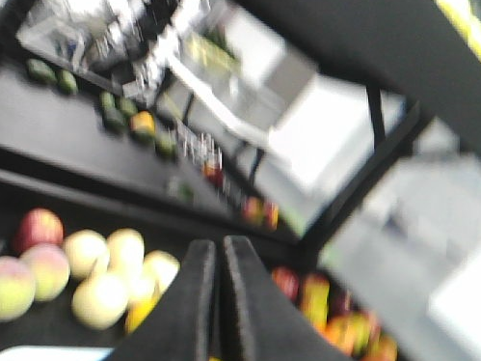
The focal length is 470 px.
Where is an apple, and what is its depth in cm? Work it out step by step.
Pixel: (40, 225)
Opposite edges: (31, 210), (39, 242)
Apparent span = √((39 - 31)² + (242 - 210)²) = 33 px
Physical span ≈ 5.6 cm
Distance from the camera = focal length × physical span / apparent span = 470 × 5.6 / 33 = 79.8 cm
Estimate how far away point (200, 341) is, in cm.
7.6
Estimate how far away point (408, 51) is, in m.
0.552
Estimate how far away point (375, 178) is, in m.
1.201
